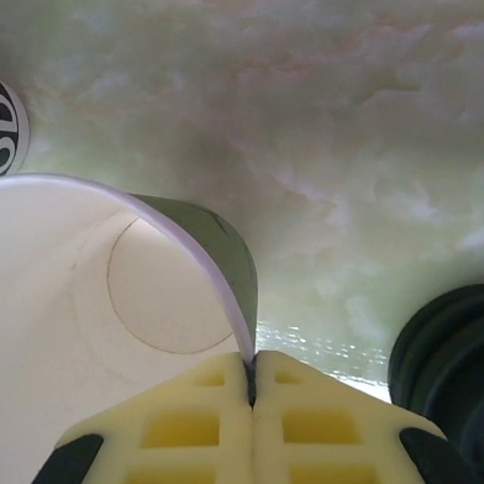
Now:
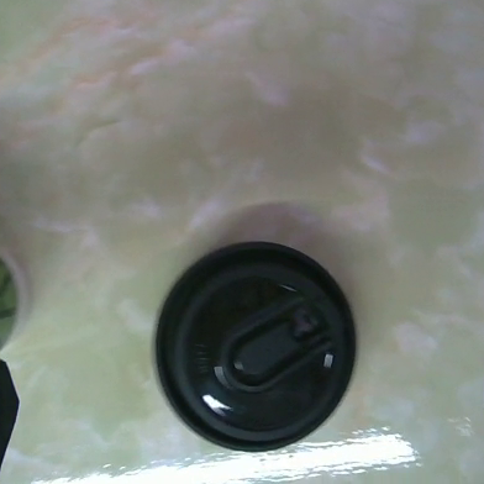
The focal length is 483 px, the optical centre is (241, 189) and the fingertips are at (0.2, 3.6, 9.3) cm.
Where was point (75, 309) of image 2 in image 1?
[296, 284]
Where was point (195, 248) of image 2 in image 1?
[460, 272]
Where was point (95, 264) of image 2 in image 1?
[335, 246]
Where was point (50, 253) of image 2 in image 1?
[283, 214]
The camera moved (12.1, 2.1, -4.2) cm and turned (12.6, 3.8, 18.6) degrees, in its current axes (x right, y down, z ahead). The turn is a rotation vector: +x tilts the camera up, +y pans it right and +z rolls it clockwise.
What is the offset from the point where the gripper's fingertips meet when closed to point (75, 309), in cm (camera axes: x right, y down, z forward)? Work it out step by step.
In image 1: (296, 284)
Lens distortion: small
Corrected for the turn = (296, 284) rotated by (-12.6, -3.8, -18.6) degrees = (314, 379)
Disparity in x = 314 - 75 = 239 px
Pixels from centre = 314 - 241 = 73 px
Depth = (focal length * move right - pixels from centre * move ahead) / disparity = (483 * 12.1 - 73 * (-4.2)) / 239 = (5844.3 - (-306.6)) / 239 = 6150.9 / 239 = 25.7 cm
Right of the camera = (x - centre x) * depth / focal length = (75 - 241) * 25.7 / 483 = -8.8 cm
Down from the camera = (y - centre y) * depth / focal length = (309 - 189) * 25.7 / 483 = 6.4 cm
From the fingertips = (right, down, depth) - fingertips = (-8.8, 6.4, 25.7) - (0.2, 3.6, 9.3) = (-9.0, 2.8, 16.4) cm
Between the fingers? no
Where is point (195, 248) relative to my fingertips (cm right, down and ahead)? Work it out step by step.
In image 1: (460, 272)
Lens distortion: small
Corrected for the turn = (460, 272) rotated by (-12.6, -3.8, -18.6) degrees = (464, 308)
Disparity in x = 464 - 195 = 269 px
Pixels from centre = 464 - 241 = 223 px
Depth = (focal length * move right - pixels from centre * move ahead) / disparity = (483 * 12.1 - 223 * (-4.2)) / 269 = (5844.3 - (-936.6)) / 269 = 6780.9 / 269 = 25.2 cm
Right of the camera = (x - centre x) * depth / focal length = (195 - 241) * 25.2 / 483 = -2.4 cm
Down from the camera = (y - centre y) * depth / focal length = (248 - 189) * 25.2 / 483 = 3.1 cm
From the fingertips = (right, down, depth) - fingertips = (-2.4, 3.1, 25.2) - (0.2, 3.6, 9.3) = (-2.6, -0.5, 15.9) cm
Between the fingers? no
